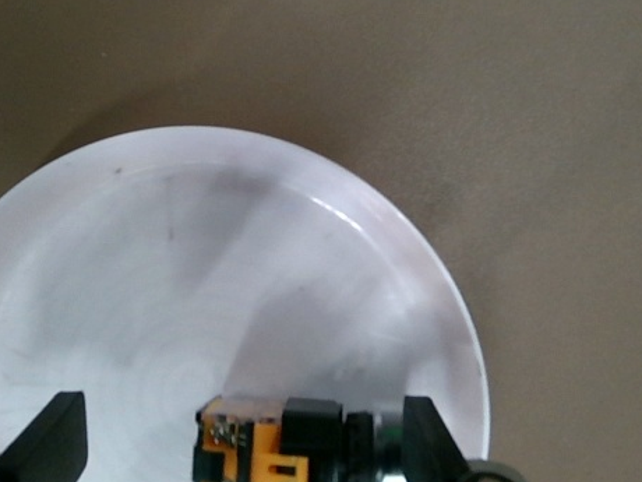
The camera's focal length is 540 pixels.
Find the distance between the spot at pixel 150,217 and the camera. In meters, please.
0.175
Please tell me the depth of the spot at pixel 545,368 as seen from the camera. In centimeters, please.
18.8
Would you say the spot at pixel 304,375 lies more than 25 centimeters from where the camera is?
Nope.
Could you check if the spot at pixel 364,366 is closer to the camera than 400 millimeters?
Yep.
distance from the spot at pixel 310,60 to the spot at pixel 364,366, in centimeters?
10.3
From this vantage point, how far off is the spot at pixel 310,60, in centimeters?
17.6
